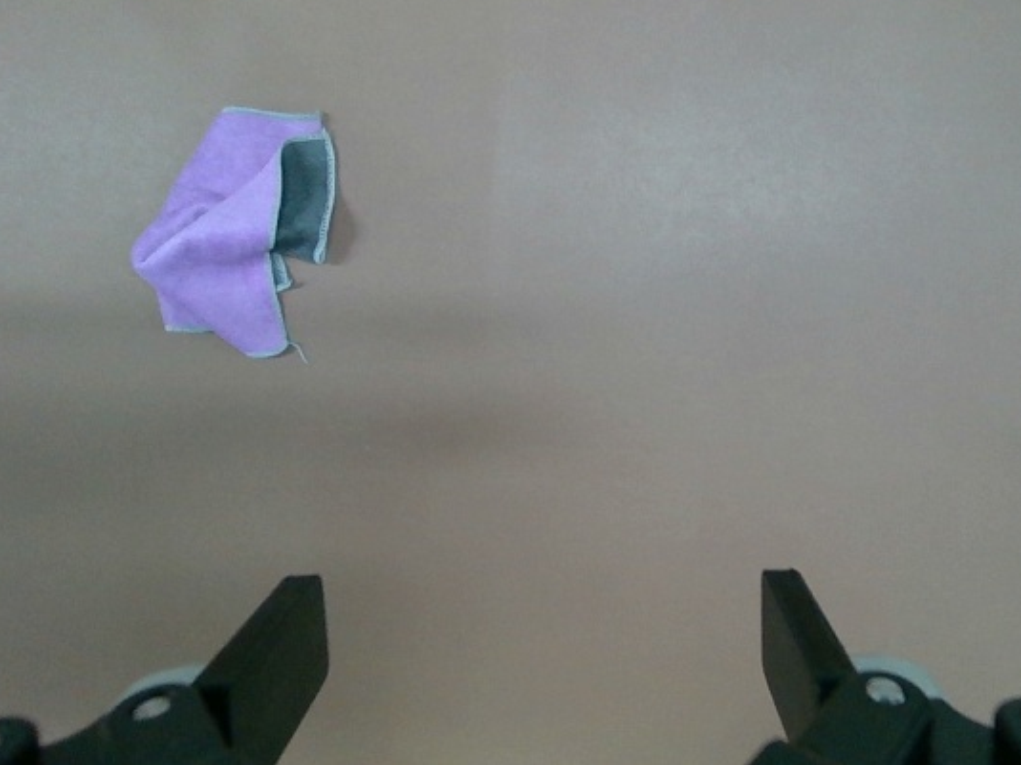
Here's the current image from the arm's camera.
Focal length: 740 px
> Would you mind estimating how wide the towel is?
It's about 5.3 inches across.
> Along whichever side is longest, how long is the towel?
Somewhere around 7.6 inches.
